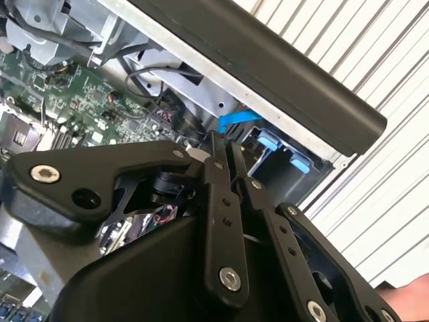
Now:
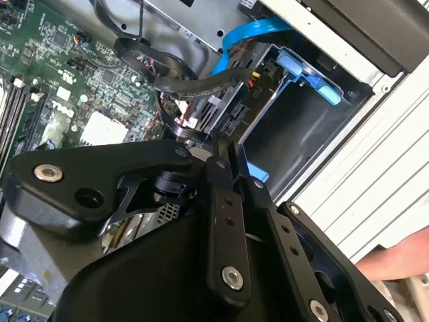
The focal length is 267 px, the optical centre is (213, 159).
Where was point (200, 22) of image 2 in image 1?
[205, 97]
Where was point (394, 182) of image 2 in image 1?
[390, 226]
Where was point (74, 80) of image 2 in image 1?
[106, 127]
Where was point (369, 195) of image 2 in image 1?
[366, 236]
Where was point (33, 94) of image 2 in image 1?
[73, 138]
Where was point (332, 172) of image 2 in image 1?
[330, 213]
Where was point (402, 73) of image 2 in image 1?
[356, 154]
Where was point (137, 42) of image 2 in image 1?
[158, 100]
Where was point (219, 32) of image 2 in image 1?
[220, 104]
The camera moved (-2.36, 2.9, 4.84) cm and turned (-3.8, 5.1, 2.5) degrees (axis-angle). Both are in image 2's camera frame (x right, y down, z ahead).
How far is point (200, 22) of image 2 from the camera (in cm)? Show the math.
In image 1: (205, 97)
Lens distortion: small
With the camera's turn undone = (205, 97) rotated by (3.8, -5.1, -2.5) degrees = (178, 78)
Parallax in y = 78 - 22 = 56 px
Pixels from centre = 78 - 159 = -81 px
Depth = (focal length × move down - pixels from centre × move ahead) / parallax = (267 × 2.9 - (-81) × 4.84) / 56 = (774.3 - (-392.04)) / 56 = 1166.34 / 56 = 20.8 cm
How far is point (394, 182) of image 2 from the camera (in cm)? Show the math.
In image 1: (390, 226)
Lens distortion: small
With the camera's turn undone = (390, 226) rotated by (3.8, -5.1, -2.5) degrees = (358, 198)
Parallax in x = 358 - 394 = -36 px
Pixels from centre = 358 - 213 = 145 px
Depth = (focal length × move right - pixels from centre × move ahead) / parallax = (267 × (-2.36) - 145 × 4.84) / (-36) = (-630.12 - 701.8) / (-36) = -1331.92 / (-36) = 37.0 cm
